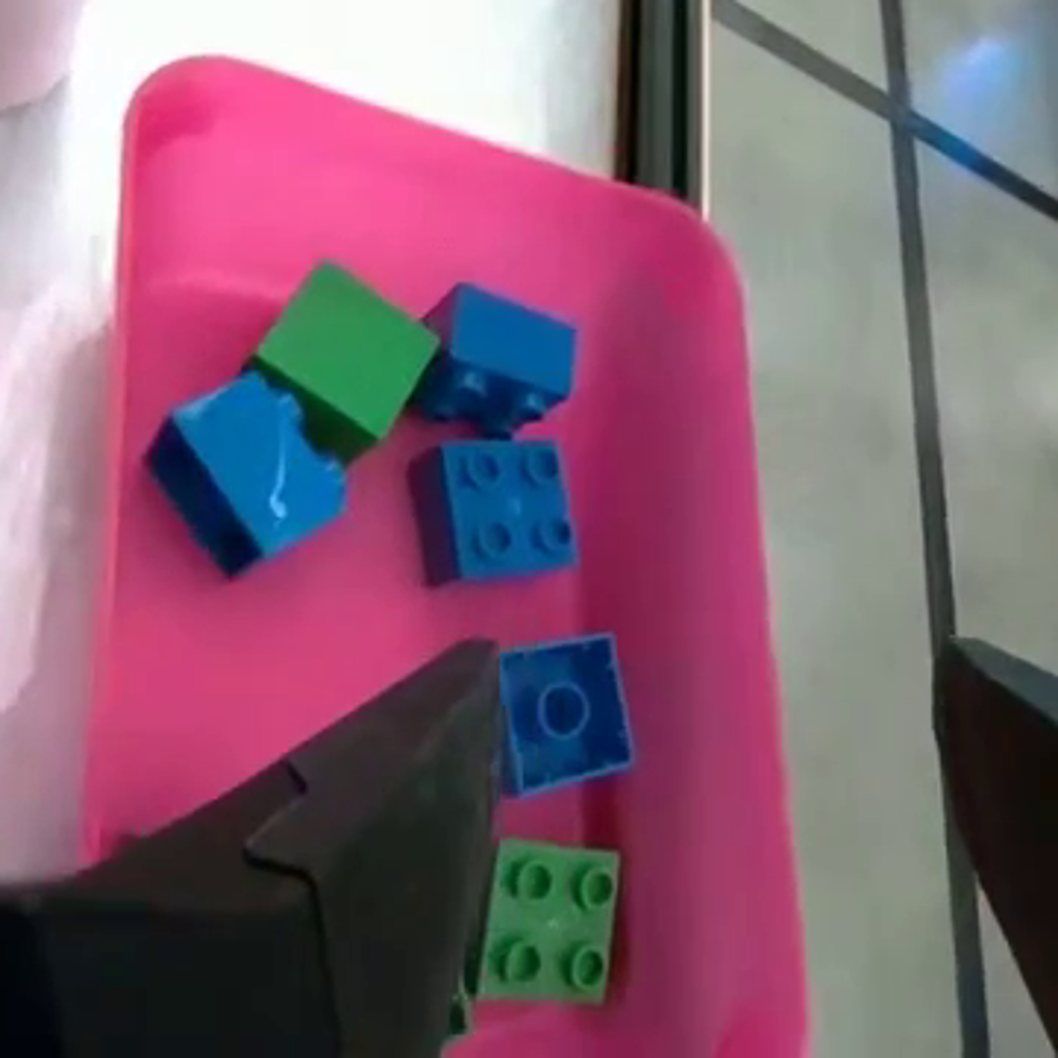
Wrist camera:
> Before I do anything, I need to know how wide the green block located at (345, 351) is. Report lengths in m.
0.029
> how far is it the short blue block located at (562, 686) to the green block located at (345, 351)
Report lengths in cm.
8.7
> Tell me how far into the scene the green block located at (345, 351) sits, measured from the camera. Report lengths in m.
0.197
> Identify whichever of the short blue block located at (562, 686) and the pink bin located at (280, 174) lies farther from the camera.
short blue block
